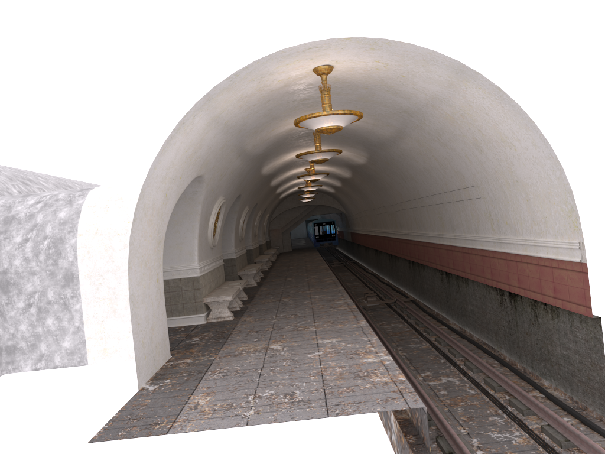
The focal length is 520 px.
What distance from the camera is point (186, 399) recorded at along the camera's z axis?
583 centimetres

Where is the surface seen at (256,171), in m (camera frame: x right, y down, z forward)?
(-1.29, -1.58, 14.79)

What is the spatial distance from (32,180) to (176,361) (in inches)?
253

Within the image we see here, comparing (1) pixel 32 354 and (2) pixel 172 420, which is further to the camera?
(1) pixel 32 354

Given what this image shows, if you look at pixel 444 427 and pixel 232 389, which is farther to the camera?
pixel 444 427

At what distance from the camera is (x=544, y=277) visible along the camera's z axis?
757 cm

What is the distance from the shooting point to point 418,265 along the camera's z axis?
53.4 ft

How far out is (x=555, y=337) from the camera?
766 cm

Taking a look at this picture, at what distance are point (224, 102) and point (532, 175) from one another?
4362 mm

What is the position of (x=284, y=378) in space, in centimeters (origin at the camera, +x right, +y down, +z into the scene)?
(-22, 180, 625)

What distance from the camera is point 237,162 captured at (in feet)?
37.5

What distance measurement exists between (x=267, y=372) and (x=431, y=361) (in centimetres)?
484

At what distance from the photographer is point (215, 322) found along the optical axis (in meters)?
10.7

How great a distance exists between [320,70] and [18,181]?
7034 millimetres

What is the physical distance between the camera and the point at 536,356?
8.38 metres

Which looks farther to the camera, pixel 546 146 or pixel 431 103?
pixel 431 103

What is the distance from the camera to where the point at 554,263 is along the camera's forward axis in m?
7.23

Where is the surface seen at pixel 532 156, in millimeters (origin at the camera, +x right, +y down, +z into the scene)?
(3059, -933, 6982)

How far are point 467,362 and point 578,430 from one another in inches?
120

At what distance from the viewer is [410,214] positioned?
15.9m

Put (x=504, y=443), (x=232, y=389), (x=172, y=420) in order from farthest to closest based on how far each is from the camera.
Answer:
(x=504, y=443)
(x=232, y=389)
(x=172, y=420)

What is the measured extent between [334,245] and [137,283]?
40.4m

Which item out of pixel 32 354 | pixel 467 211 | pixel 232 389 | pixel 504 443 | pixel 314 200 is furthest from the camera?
pixel 314 200
